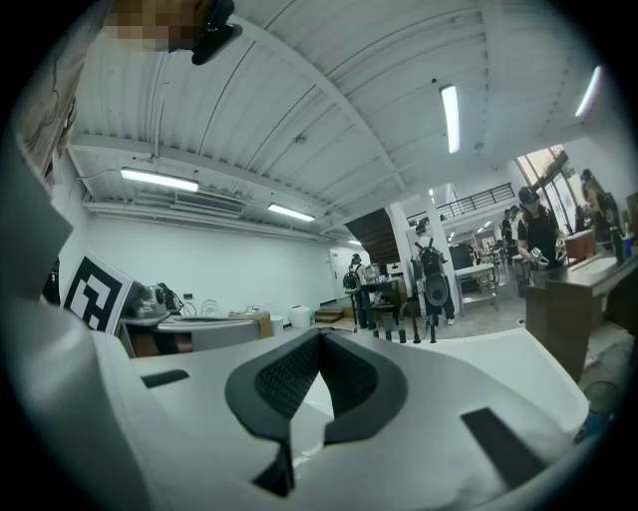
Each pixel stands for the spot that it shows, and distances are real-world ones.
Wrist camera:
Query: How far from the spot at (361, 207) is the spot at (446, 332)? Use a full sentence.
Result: Measured in 3D, the distance from the spot at (446, 332) to the spot at (361, 207) is 3.16m.
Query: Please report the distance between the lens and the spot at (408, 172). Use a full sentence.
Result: The photo places the spot at (408, 172) at a depth of 2.51m.
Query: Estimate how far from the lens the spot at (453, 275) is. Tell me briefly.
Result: The spot at (453, 275) appears at a camera distance of 2.20m.
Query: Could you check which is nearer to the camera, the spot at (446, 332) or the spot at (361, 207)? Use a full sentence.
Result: Of the spot at (446, 332) and the spot at (361, 207), nearest the camera position is the spot at (446, 332).
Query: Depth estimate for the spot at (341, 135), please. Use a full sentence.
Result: Along the camera's viewing axis, the spot at (341, 135) is 1.67m out.
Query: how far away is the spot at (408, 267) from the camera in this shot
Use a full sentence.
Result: From the viewpoint of this photo, the spot at (408, 267) is 3.26m away.
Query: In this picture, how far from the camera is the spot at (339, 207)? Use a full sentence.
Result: The z-distance from the camera to the spot at (339, 207) is 3.70m.
